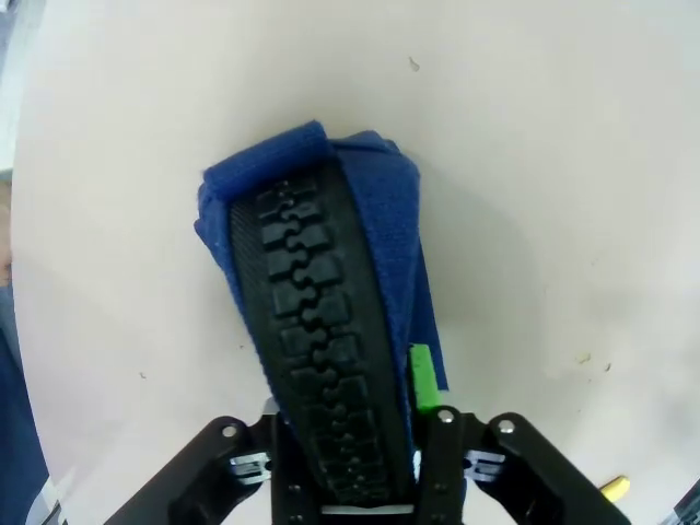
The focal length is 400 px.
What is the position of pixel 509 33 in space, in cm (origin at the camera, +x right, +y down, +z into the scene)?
(6.6, -9.9, 13.3)

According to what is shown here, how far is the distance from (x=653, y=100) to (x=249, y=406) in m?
0.259

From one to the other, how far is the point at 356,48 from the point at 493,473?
156mm

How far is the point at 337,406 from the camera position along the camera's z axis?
0.082 metres

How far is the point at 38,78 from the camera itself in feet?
0.447

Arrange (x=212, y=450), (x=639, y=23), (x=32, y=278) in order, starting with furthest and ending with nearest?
(x=32, y=278) → (x=639, y=23) → (x=212, y=450)

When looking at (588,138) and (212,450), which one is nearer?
(212,450)

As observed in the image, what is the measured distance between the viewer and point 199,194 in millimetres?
150

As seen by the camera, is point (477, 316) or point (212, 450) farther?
point (477, 316)

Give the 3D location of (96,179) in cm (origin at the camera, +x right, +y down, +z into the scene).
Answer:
(-11.9, -4.3, 15.4)

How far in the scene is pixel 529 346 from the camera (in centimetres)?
17.9

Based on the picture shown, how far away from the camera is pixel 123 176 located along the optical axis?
0.154 meters

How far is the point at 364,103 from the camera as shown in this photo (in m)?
0.145

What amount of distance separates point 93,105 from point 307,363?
159mm

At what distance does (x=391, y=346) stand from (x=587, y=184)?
13.4 centimetres

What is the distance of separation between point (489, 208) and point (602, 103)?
0.248ft

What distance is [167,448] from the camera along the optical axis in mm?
206

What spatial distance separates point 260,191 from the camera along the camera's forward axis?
82mm

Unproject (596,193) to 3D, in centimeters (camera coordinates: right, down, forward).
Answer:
(11.4, -3.6, 15.3)

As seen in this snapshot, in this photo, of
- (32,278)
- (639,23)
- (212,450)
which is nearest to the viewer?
(212,450)

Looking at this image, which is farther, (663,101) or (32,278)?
(32,278)

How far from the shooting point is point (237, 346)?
0.591ft

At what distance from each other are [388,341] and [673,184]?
183mm
